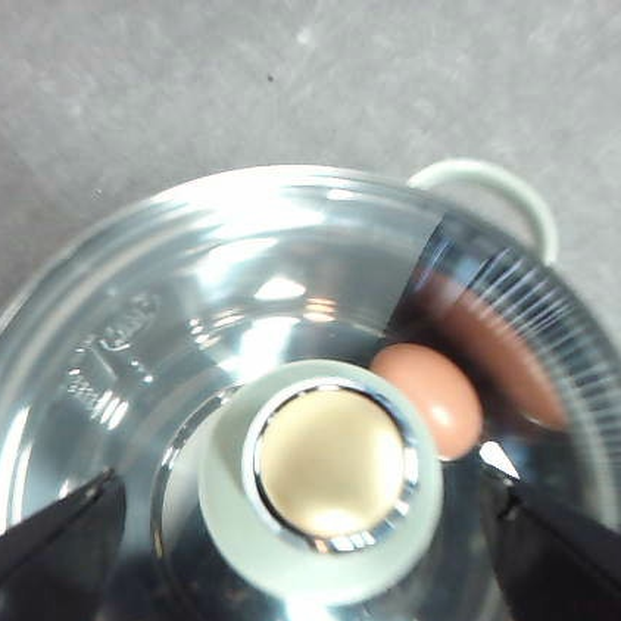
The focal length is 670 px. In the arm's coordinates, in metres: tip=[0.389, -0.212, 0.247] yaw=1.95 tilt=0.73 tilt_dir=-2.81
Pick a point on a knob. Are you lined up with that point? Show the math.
Knob: at (328, 477)
Spot straight below the gripper: (296, 516)
Gap right in the picture ≈ 0.009 m
Gap up in the picture ≈ 0.009 m
Picture right, in the arm's axes = (cos(yaw), sin(yaw)) = (cos(1.95), sin(1.95)) = (-0.370, 0.929)
Picture up, in the arm's axes = (-sin(yaw), cos(yaw)) = (-0.929, -0.370)
Move = gap right × picture right + gap up × picture up = 0.009 × (-0.370, 0.929) + 0.009 × (-0.929, -0.370) = (-0.012, 0.005) m
Target = tip + move = (0.389, -0.212) + (-0.012, 0.005) = (0.377, -0.207) m
Length of the move = √((-0.012)² + 0.005²) = 0.013 m
Lined up (within 0.02 m)? 0.013 < 0.02, so yes
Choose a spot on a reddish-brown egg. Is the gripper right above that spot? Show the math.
Reddish-brown egg: at (431, 395)
Spot straight below the gripper: (296, 516)
Gap right in the picture ≈ 0.063 m
Gap up in the picture ≈ 0.065 m
Picture right, in the arm's axes = (cos(yaw), sin(yaw)) = (cos(1.95), sin(1.95)) = (-0.370, 0.929)
Picture up, in the arm's axes = (-sin(yaw), cos(yaw)) = (-0.929, -0.370)
Move = gap right × picture right + gap up × picture up = 0.063 × (-0.370, 0.929) + 0.065 × (-0.929, -0.370) = (-0.084, 0.034) m
Target = tip + move = (0.389, -0.212) + (-0.084, 0.034) = (0.305, -0.178) m
Length of the move = √((-0.084)² + 0.034²) = 0.091 m
Lined up (within 0.02 m)? 0.091 ≥ 0.02, so no
